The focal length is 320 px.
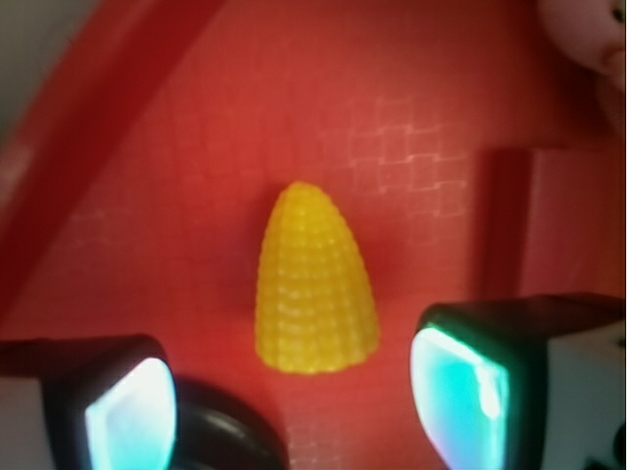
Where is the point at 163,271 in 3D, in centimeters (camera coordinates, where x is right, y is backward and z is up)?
(-4.0, -9.5, -0.9)

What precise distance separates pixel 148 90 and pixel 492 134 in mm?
96

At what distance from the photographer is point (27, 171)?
0.232 ft

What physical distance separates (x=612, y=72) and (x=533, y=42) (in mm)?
23

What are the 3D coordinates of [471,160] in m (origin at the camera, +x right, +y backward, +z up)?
(0.050, -0.092, 0.023)

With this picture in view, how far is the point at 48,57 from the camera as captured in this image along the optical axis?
0.270 feet

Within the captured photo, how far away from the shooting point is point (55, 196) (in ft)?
0.269

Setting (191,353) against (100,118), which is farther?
(191,353)

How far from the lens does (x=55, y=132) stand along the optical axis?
0.070 m

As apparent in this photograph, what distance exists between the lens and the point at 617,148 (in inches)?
3.66

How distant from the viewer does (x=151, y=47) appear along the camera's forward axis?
74 millimetres

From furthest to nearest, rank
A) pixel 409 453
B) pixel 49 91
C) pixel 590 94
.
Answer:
pixel 409 453
pixel 590 94
pixel 49 91

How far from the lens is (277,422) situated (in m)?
0.110

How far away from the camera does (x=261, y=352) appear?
75mm

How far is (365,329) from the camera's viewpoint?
0.236 feet

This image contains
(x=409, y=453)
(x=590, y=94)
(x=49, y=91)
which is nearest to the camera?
(x=49, y=91)

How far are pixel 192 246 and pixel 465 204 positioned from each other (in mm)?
81

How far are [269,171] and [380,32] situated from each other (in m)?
0.047

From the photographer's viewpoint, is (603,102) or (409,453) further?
(409,453)

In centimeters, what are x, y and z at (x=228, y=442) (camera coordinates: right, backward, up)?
(-2.1, -9.4, -6.1)

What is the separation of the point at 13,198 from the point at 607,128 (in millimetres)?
171

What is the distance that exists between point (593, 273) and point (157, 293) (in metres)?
0.127
